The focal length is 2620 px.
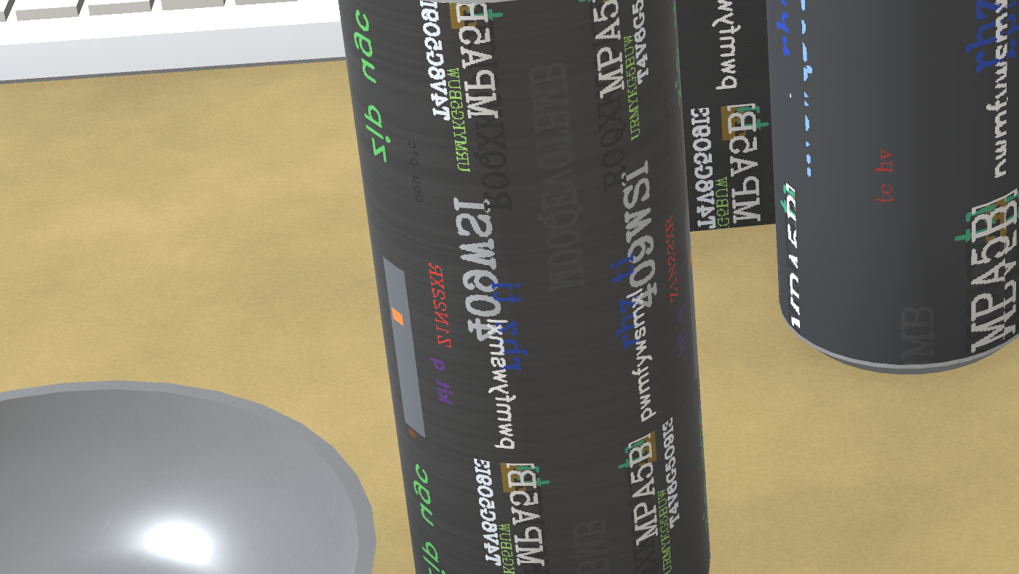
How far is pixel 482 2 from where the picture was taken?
1.269ft

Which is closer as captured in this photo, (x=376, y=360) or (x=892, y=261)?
(x=892, y=261)

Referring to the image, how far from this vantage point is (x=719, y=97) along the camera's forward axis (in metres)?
0.563

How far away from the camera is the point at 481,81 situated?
1.292 feet

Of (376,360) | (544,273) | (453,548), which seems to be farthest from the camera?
(376,360)

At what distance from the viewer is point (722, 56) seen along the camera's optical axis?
1.830 feet

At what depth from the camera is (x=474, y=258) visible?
1.348ft

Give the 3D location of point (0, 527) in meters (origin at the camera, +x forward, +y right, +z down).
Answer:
(0.489, -0.095, 0.045)

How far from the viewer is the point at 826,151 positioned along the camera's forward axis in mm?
501

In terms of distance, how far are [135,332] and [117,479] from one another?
0.258 ft

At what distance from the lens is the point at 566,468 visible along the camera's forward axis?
430 mm

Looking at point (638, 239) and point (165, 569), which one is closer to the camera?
point (638, 239)

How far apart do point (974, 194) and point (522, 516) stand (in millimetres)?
122

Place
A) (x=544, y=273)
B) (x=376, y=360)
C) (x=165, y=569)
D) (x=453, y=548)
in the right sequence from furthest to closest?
(x=376, y=360) → (x=165, y=569) → (x=453, y=548) → (x=544, y=273)

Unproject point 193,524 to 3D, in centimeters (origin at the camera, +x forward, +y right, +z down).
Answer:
(48.4, -5.8, 4.4)

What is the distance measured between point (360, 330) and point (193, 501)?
83mm

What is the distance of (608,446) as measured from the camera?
430 mm

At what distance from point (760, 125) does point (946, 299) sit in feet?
0.243

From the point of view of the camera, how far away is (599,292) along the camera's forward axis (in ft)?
1.362

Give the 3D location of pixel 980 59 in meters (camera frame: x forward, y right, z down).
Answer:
(0.486, 0.088, -0.042)

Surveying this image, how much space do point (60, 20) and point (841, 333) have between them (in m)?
0.249

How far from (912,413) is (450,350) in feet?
0.417

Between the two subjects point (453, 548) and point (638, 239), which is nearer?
point (638, 239)
